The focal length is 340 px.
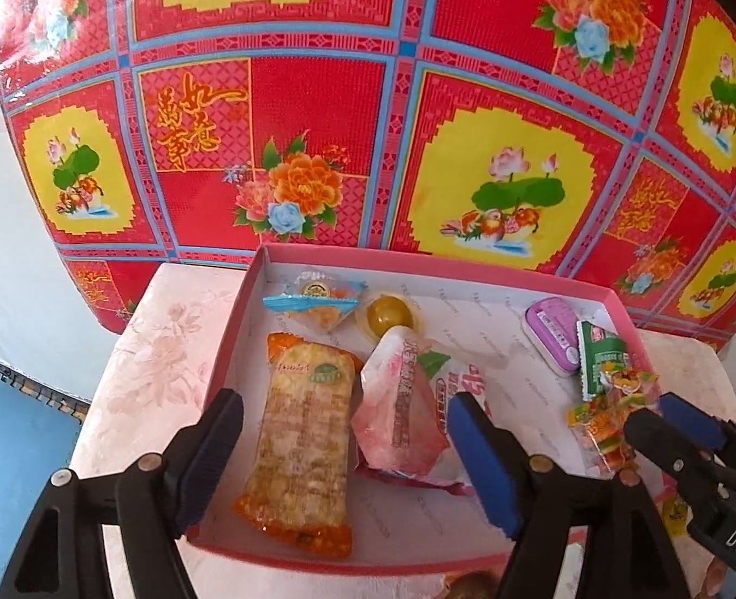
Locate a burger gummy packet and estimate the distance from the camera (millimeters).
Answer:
[609,403], 159 millimeters

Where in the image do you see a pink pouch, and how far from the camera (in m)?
[401, 409], 0.131 m

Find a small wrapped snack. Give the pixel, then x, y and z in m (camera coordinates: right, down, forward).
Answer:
(314, 297), at (-0.027, -0.001, 0.165)

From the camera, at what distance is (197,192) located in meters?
0.18

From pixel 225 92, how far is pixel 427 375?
0.557ft

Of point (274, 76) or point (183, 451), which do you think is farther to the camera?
point (274, 76)

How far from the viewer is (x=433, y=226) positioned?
0.652 feet

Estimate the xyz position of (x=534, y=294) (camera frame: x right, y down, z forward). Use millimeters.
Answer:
(125, -4, 230)

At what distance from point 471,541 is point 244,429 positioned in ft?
0.42

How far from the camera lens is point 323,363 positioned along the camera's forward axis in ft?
0.52

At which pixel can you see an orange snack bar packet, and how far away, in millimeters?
(303, 441), 131 millimeters

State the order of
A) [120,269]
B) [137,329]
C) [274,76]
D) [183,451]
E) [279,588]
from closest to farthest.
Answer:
[183,451] → [279,588] → [274,76] → [137,329] → [120,269]

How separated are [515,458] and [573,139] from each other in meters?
0.17

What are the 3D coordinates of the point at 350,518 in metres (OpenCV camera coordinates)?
(-0.006, 0.100, 0.129)

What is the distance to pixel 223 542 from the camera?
0.11 m

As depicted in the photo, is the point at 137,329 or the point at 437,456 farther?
the point at 137,329

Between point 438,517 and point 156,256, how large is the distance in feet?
0.83

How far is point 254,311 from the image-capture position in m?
0.19

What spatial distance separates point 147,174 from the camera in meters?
0.16

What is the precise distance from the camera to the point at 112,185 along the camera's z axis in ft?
0.54

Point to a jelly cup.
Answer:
(461,594)

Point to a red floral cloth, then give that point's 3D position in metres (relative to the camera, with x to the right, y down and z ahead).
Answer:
[357, 97], at (-0.003, -0.098, 0.141)

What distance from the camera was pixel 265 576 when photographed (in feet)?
0.34
